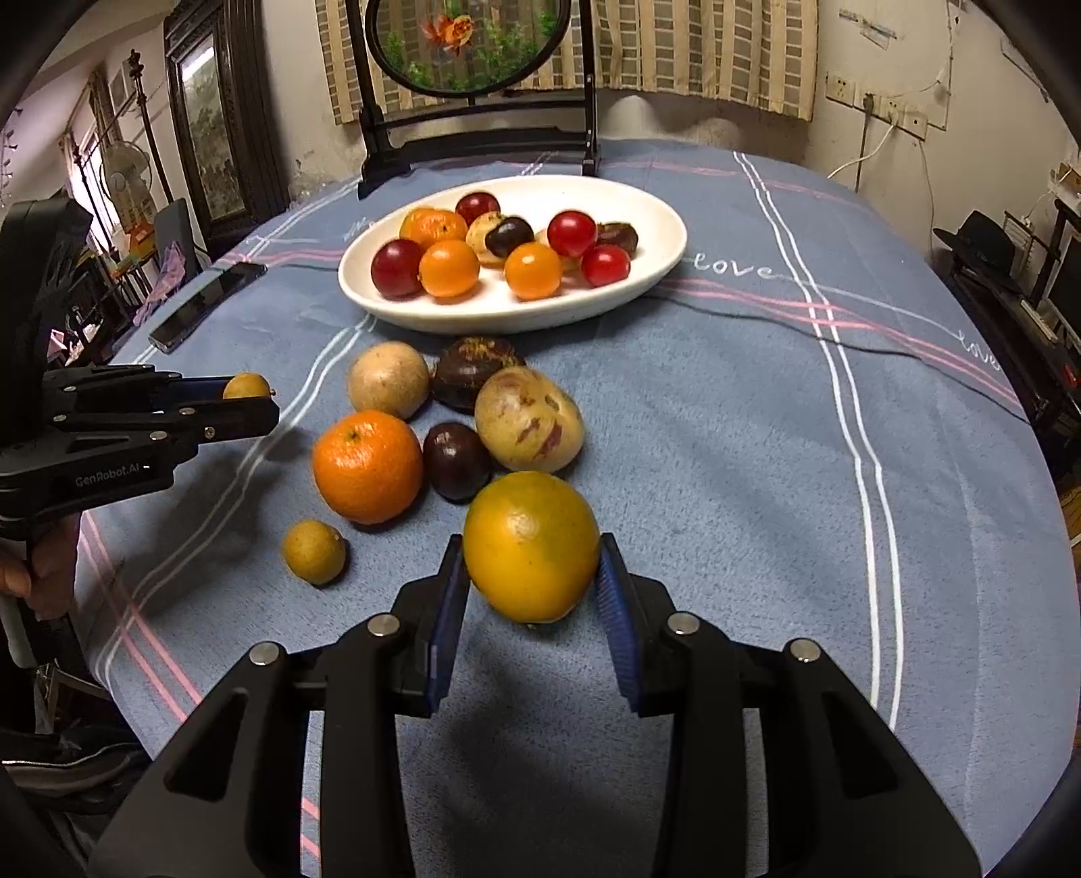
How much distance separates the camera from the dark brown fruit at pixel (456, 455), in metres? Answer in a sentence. Looking through the camera, the dark brown fruit at pixel (456, 455) is about 0.157 meters away.
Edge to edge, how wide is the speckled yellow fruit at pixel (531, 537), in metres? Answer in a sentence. The width of the speckled yellow fruit at pixel (531, 537) is 0.036 meters.
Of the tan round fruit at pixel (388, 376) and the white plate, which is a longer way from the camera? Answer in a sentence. Ranking the tan round fruit at pixel (388, 376) and the white plate by depth, the farther comes out as the white plate.
